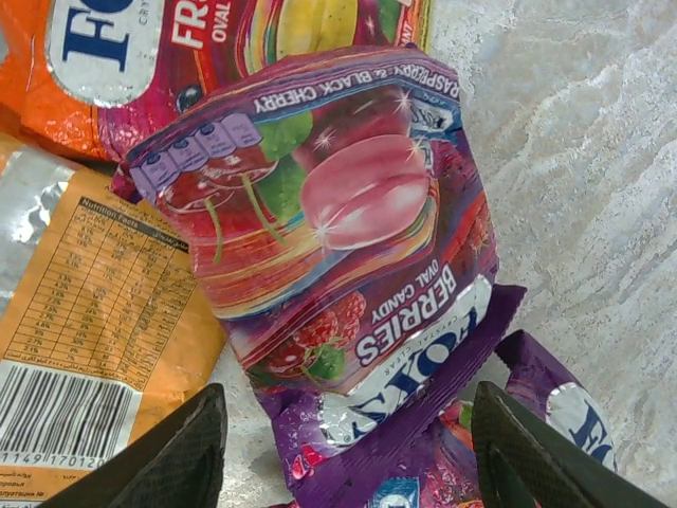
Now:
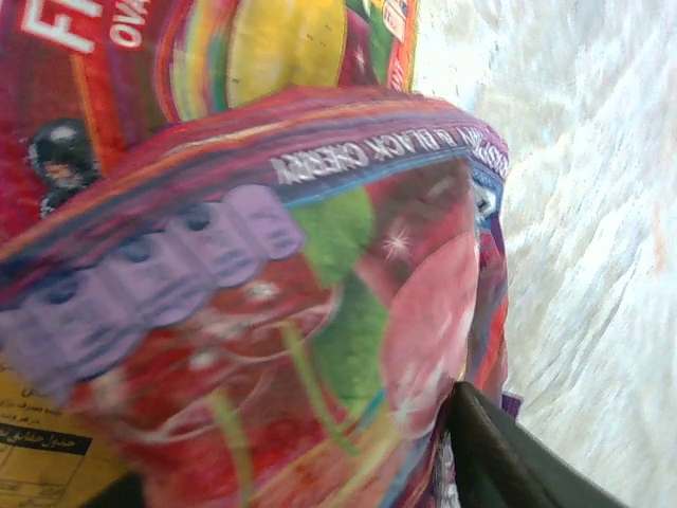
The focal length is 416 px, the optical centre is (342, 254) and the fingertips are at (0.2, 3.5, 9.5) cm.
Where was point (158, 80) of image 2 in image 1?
[236, 58]
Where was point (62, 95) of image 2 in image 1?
[190, 72]
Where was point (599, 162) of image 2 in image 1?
[659, 90]
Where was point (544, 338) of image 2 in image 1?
[584, 251]
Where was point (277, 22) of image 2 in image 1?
[306, 11]
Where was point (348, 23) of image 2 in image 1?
[359, 2]
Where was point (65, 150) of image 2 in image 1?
[192, 100]
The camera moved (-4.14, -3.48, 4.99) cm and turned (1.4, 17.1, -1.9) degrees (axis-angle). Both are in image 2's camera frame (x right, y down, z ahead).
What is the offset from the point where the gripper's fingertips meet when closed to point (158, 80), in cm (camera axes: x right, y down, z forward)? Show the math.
Same point in image 1: (236, 58)
Lens distortion: small
Corrected for the turn = (236, 58) rotated by (-1.4, -17.1, 1.9) degrees = (98, 40)
Shift in x = 98 - 158 = -60 px
Pixels from centre = 98 - 342 = -244 px
Depth = (focal length × move right - pixels from centre × move ahead) / shift = (416 × (-4.14) - (-244) × 4.99) / (-60) = (-1722.24 - (-1217.56)) / (-60) = -504.68 / (-60) = 8.4 cm
Right of the camera = (x - centre x) × depth / focal length = (158 - 342) × 8.4 / 416 = -3.7 cm
Down from the camera = (y - centre y) × depth / focal length = (80 - 254) × 8.4 / 416 = -3.5 cm
Offset = (right, down, depth) - fingertips = (-3.7, -3.5, 8.4) - (0.2, 3.5, 9.5) = (-3.9, -7.0, -1.1) cm
Between the fingers? no
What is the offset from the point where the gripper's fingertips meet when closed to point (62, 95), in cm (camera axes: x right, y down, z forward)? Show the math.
Same point in image 1: (190, 72)
Lens distortion: too large to triangulate
Estimated depth ≈ 7.7 cm
Right of the camera = (x - centre x) × depth / focal length = (62 - 342) × 7.7 / 416 = -5.2 cm
Down from the camera = (y - centre y) × depth / focal length = (95 - 254) × 7.7 / 416 = -2.9 cm
Offset = (right, down, depth) - fingertips = (-5.2, -2.9, 7.7) - (0.2, 3.5, 9.5) = (-5.4, -6.4, -1.8) cm
Between the fingers? no
